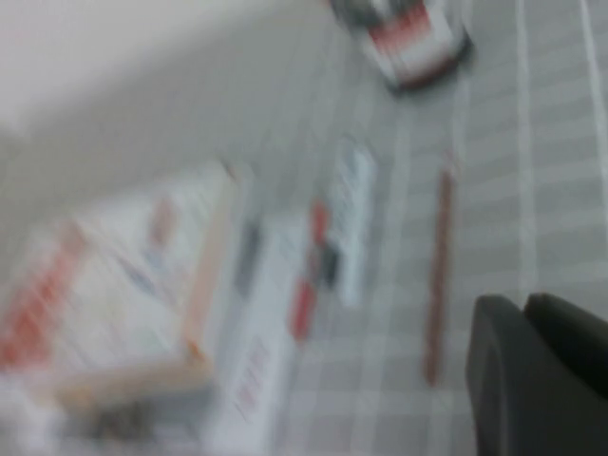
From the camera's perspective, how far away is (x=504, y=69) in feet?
1.478

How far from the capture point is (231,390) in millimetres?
422

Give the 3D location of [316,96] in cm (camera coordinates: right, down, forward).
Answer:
(2.1, -14.1, 58.6)

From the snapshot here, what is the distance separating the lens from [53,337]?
49.4 cm

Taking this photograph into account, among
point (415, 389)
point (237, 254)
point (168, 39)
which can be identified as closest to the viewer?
point (415, 389)

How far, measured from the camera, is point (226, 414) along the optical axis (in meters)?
0.414

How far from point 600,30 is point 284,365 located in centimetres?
33.2

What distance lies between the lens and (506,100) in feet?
1.415

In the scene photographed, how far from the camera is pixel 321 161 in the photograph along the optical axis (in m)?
0.518

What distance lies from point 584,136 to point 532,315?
1.031 ft

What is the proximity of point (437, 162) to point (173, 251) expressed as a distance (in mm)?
218

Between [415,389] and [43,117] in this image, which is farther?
[43,117]

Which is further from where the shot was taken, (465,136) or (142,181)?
(142,181)

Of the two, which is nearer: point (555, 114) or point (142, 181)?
point (555, 114)

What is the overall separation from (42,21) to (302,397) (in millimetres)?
758

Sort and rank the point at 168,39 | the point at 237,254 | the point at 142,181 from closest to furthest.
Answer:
1. the point at 237,254
2. the point at 142,181
3. the point at 168,39

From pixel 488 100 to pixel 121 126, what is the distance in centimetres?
56.7

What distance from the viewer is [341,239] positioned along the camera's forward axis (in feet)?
1.414

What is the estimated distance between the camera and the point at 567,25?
0.438 m

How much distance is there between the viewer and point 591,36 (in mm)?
418

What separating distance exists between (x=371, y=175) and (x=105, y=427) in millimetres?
302

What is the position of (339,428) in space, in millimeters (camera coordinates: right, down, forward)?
(27, 122, 361)

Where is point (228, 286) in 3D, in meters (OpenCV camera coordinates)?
(-0.054, 0.041, 0.455)
